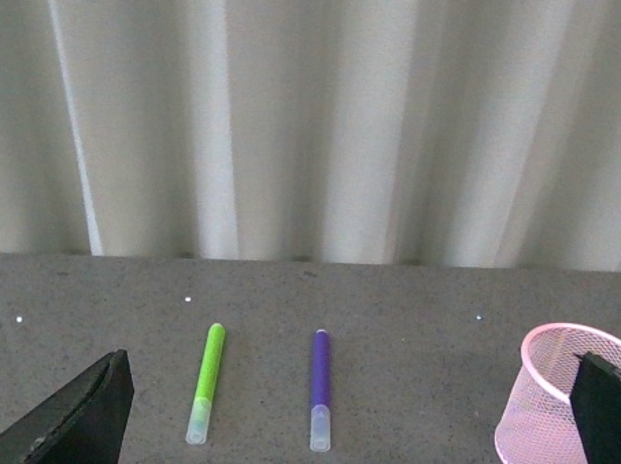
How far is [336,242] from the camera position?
25.94 inches

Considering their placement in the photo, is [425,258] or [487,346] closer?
[487,346]

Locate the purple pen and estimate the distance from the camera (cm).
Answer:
(321, 385), 46.8 cm

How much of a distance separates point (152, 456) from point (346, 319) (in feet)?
0.79

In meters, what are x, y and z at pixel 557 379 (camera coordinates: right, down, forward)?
(0.195, 0.117, 0.429)

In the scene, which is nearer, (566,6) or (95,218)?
(566,6)

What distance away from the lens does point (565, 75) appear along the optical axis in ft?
1.87

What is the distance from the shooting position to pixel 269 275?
2.062 feet

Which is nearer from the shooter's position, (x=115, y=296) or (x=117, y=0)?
(x=117, y=0)

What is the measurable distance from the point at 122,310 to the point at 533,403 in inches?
15.60

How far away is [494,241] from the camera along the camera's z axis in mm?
657

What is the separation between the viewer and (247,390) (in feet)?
1.53

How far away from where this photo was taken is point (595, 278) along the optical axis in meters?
0.66

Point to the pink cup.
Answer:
(565, 404)

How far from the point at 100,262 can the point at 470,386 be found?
43.0cm

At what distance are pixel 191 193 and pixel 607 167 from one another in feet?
1.56

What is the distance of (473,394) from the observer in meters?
0.48

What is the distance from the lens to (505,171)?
2.002 feet

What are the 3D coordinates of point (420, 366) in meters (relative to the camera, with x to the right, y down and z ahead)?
(0.103, 0.126, 0.508)
